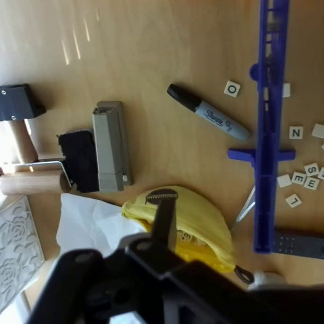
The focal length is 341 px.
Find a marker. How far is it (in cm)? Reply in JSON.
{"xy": [218, 121], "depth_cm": 49.2}
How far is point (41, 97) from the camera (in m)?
0.524
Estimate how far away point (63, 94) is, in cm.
51.7
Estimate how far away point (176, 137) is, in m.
0.525
